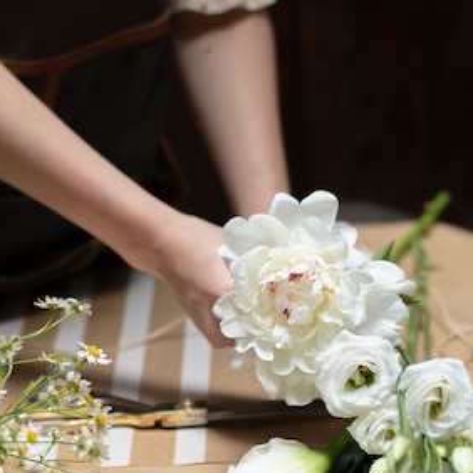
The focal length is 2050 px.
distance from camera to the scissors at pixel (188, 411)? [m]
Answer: It's 1.457m away.
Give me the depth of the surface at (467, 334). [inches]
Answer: Roughly 62.3in.
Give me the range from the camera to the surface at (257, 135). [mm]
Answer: Roughly 1632mm from the viewpoint.
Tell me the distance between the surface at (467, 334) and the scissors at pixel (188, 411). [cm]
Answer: Roughly 25.1cm.
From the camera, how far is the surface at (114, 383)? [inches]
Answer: Roughly 61.2in.
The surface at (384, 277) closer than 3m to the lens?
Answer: yes
